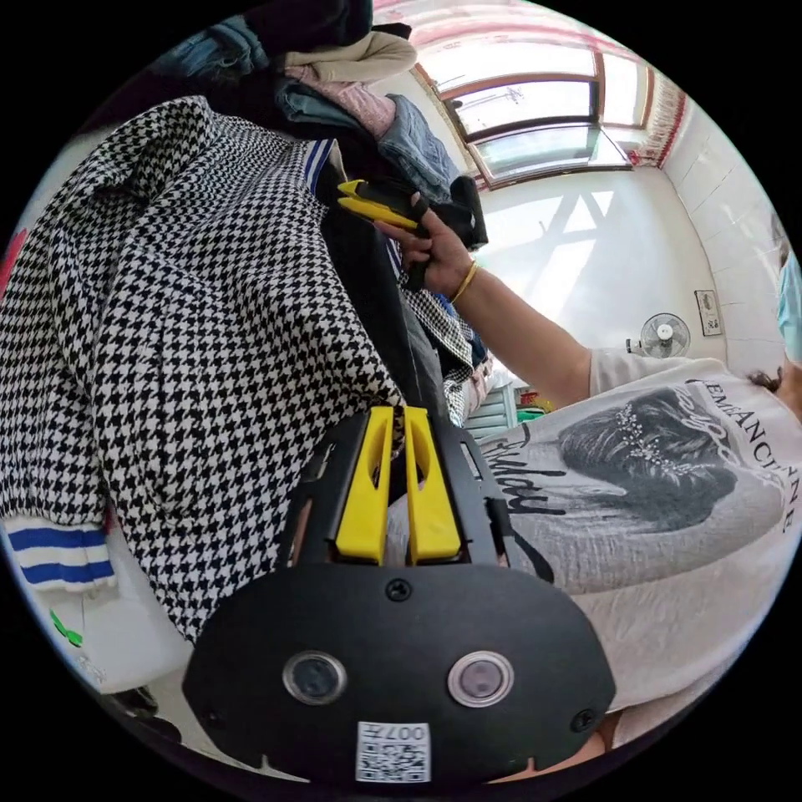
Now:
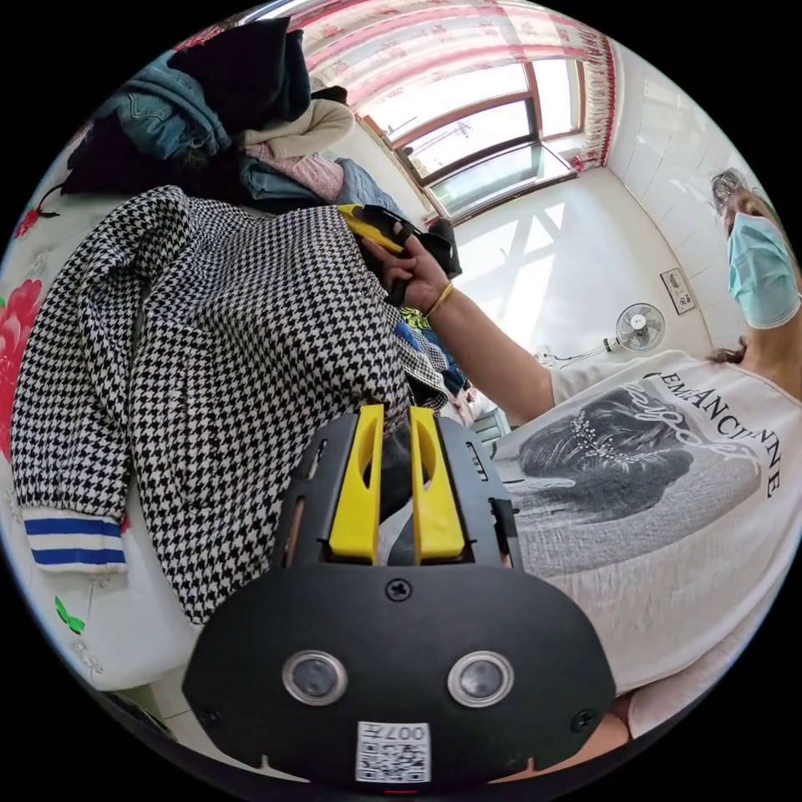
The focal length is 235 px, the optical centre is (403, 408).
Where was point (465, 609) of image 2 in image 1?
on the gripper
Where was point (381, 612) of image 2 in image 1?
on the gripper
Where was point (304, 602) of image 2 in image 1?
on the gripper
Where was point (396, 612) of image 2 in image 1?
on the gripper
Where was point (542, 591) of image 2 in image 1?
on the gripper
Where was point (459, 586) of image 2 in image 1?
on the gripper
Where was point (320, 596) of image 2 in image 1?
on the gripper
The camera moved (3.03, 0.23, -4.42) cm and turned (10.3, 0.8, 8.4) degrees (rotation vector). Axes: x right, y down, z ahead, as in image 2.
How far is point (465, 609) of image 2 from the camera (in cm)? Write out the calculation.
Match in image 1: it moves with the camera, so can't triangulate
Depth: about 4.1 cm
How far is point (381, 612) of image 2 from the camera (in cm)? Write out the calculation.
Match in image 1: it moves with the camera, so can't triangulate
Depth: about 4.1 cm
